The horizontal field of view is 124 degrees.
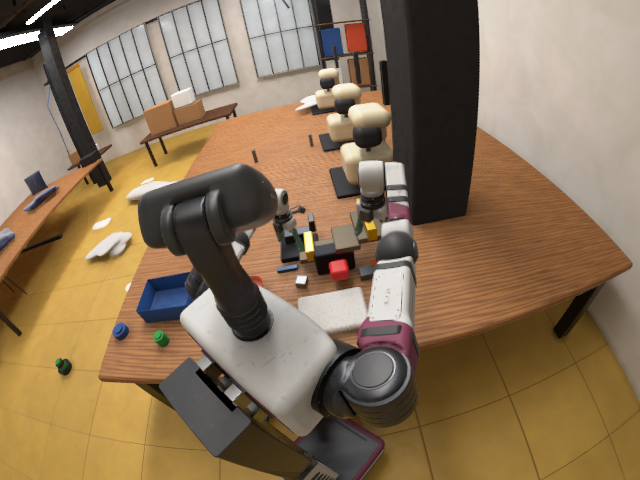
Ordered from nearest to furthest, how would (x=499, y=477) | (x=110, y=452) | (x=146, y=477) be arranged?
1. (x=499, y=477)
2. (x=146, y=477)
3. (x=110, y=452)

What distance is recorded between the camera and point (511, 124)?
7.360 ft

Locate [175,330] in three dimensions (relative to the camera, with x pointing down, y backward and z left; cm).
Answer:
(42.3, -122.9, 67.6)

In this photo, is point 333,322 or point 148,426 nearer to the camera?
point 333,322

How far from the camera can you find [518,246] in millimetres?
1271

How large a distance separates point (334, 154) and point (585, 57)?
2.106 m

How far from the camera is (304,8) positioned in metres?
5.291

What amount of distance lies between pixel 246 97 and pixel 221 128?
371.9cm

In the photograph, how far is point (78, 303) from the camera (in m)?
2.595

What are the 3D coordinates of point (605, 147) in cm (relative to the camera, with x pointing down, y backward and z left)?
(-60.8, -122.9, -187.6)

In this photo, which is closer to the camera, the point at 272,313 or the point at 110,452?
the point at 272,313

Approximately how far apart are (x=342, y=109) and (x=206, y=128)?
5749 mm

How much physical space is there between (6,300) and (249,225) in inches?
230.82

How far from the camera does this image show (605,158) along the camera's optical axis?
49.39 inches

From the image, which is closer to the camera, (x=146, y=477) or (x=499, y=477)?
(x=499, y=477)

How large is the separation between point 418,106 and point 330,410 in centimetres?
115.8

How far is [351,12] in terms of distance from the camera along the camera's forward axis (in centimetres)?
550.0

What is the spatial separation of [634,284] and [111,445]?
376.9 centimetres

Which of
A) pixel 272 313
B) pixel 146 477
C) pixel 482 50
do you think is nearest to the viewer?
pixel 272 313

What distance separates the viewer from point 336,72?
301.2cm

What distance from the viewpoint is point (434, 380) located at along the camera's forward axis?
1.589m

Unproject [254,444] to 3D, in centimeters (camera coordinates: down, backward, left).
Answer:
(33.2, -39.4, 10.6)

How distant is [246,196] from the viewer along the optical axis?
301 mm
